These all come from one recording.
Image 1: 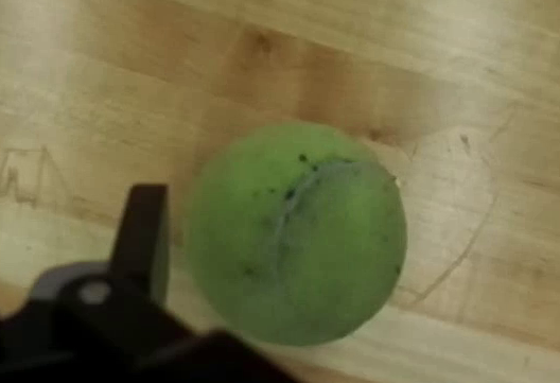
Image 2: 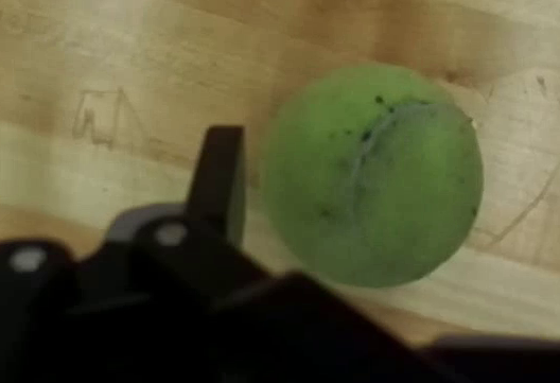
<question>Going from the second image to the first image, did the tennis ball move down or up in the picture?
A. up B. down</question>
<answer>B. down</answer>
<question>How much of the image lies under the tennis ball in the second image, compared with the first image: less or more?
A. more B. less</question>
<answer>A. more</answer>
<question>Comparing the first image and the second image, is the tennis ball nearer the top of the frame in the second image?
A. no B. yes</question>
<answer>B. yes</answer>
